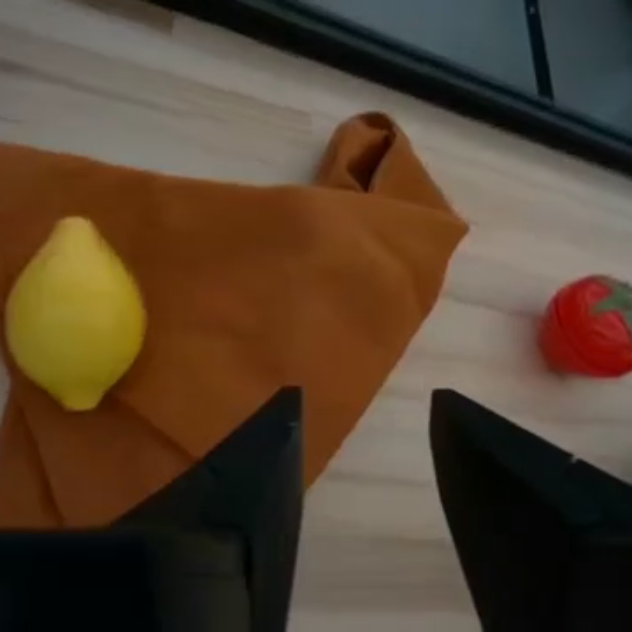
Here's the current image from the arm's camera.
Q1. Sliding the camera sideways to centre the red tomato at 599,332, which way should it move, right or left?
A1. Right.

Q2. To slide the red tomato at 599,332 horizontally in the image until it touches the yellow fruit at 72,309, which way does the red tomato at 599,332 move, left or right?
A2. Left.

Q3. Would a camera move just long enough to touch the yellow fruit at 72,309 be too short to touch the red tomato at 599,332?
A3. Yes.

